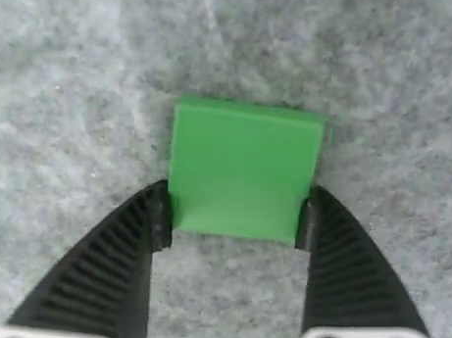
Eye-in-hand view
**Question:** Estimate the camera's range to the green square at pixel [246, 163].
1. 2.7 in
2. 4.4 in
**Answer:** 2

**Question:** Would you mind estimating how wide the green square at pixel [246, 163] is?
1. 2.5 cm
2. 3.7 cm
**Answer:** 2

